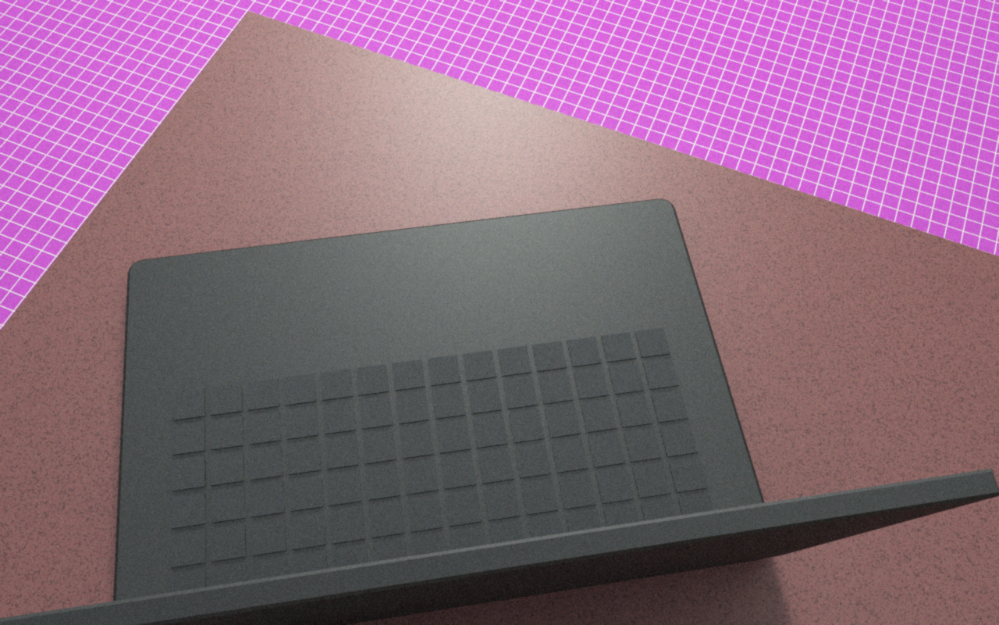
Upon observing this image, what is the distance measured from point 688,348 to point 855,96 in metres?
1.170

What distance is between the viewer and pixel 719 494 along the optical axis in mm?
464

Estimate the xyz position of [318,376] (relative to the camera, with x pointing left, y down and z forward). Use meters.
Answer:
(0.096, 0.034, 0.492)

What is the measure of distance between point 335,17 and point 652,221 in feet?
3.862

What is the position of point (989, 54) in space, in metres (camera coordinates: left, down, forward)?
(-0.822, -0.433, 1.560)

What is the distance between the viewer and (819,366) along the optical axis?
0.514 m

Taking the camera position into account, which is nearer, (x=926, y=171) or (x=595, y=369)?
(x=595, y=369)

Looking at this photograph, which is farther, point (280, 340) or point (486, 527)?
point (280, 340)

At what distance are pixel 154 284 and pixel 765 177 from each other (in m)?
1.102

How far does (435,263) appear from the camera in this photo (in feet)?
1.732

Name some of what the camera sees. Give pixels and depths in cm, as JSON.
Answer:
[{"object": "laptop", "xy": [439, 426], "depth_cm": 47.8}]

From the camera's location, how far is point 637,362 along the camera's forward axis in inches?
19.68

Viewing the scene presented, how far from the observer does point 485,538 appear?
0.451 metres

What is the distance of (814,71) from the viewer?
5.030ft

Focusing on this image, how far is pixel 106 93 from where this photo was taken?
1480mm

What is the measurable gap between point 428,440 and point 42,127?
123.0 centimetres

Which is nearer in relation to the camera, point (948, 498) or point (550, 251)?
point (948, 498)

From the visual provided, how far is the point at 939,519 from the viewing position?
0.473m
